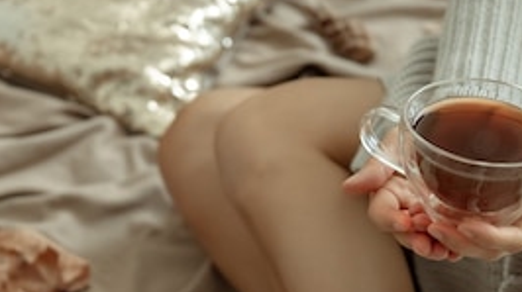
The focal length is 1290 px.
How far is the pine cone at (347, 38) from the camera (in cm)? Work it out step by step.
Opposite edges: (317, 13), (368, 64)
True span ≈ 10.0 cm
Span in the image = √((368 - 317)² + (64 - 13)²) = 72 px
Distance from the camera = focal length × true span / span in the image = 1290 × 10.0 / 72 = 179.2 cm
